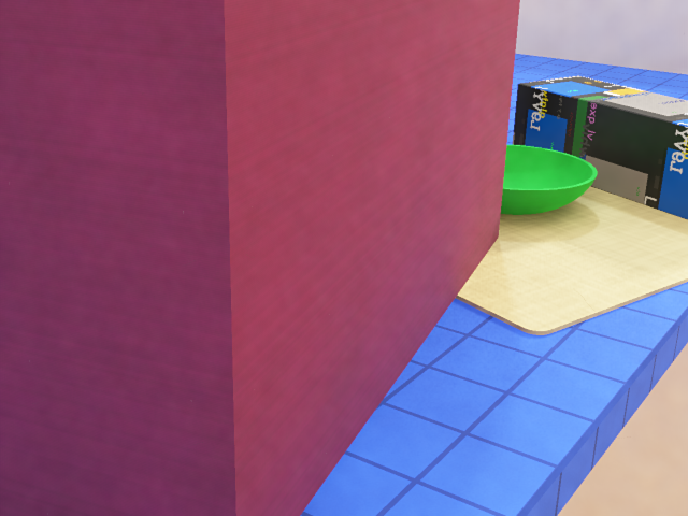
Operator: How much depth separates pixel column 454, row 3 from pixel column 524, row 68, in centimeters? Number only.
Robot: 82.5
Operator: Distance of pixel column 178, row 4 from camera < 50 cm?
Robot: Yep.
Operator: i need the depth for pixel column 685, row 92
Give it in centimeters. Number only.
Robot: 112.8
